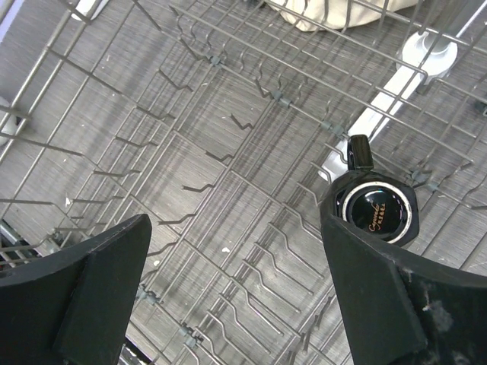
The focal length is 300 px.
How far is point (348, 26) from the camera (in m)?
0.356
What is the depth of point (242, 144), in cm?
40.9
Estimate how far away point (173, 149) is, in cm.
44.1
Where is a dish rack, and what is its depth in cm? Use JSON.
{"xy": [198, 114], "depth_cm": 43.5}
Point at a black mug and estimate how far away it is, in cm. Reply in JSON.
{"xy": [369, 199], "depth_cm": 21.7}
